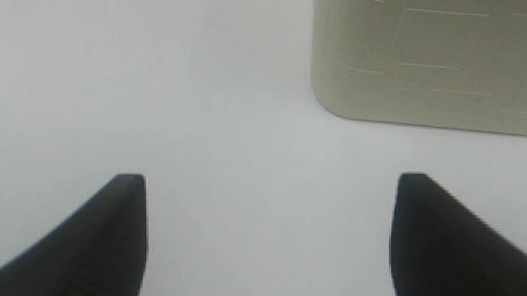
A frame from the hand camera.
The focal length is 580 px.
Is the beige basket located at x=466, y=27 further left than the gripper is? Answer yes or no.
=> No
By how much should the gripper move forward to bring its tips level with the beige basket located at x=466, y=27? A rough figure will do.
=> 8 in
